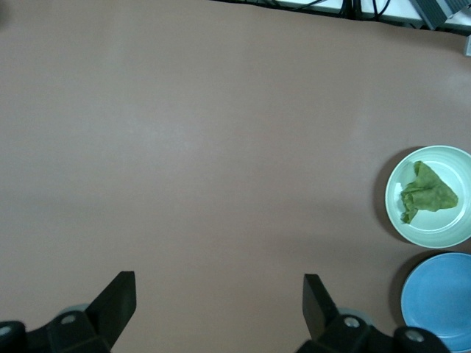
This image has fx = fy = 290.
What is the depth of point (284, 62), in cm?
57.1
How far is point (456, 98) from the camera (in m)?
0.562
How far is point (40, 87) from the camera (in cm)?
58.7
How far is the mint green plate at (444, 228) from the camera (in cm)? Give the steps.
Real span ≈ 19.5 cm
Edge pixels: (427, 147), (427, 247)
Span in pixels = 247 − 147 = 100 px
Distance = focal length × real span / span in pixels = 290 × 19.5 / 100 = 56.5 cm
